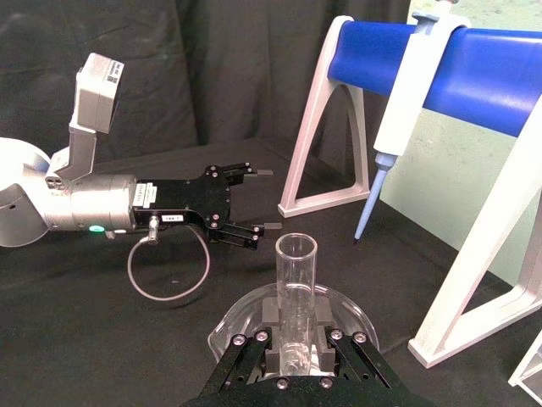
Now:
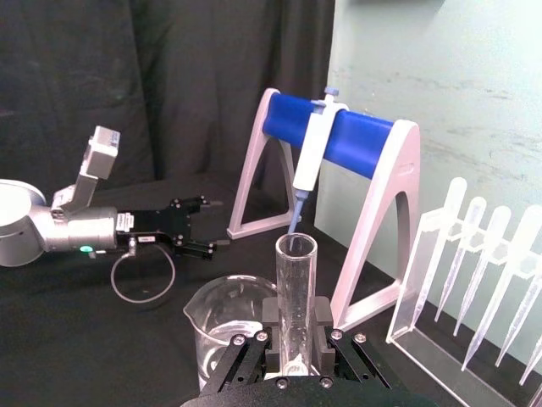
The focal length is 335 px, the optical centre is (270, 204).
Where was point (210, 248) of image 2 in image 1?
[255, 234]
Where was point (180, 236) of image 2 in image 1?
[216, 216]
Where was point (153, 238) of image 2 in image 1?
[181, 217]
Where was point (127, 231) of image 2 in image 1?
[147, 207]
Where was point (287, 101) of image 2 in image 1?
[365, 29]
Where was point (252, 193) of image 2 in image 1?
[310, 161]
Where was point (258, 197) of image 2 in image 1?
[316, 166]
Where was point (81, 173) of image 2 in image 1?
[72, 124]
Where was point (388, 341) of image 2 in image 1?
[513, 382]
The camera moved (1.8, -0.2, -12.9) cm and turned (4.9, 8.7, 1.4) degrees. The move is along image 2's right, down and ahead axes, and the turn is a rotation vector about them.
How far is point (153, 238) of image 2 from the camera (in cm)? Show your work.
In image 1: (181, 217)
Lens distortion: small
Corrected for the turn = (181, 217) rotated by (-4.9, -8.7, -1.4) degrees = (124, 250)
Parallax in x = 124 − 153 = -29 px
Pixels from centre = 124 − 270 = -146 px
Depth = (focal length × move right − pixels from centre × move ahead) / parallax = (335 × 1.8 − (-146) × (-12.9)) / (-29) = (603 − 1883.4) / (-29) = -1280.4 / (-29) = 44.2 cm
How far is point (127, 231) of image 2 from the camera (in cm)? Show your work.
In image 1: (147, 207)
Lens distortion: small
Corrected for the turn = (147, 207) rotated by (-4.9, -8.7, -1.4) degrees = (85, 241)
Parallax in x = 85 − 127 = -42 px
Pixels from centre = 85 − 270 = -185 px
Depth = (focal length × move right − pixels from centre × move ahead) / parallax = (335 × 1.8 − (-185) × (-12.9)) / (-42) = (603 − 2386.5) / (-42) = -1783.5 / (-42) = 42.5 cm
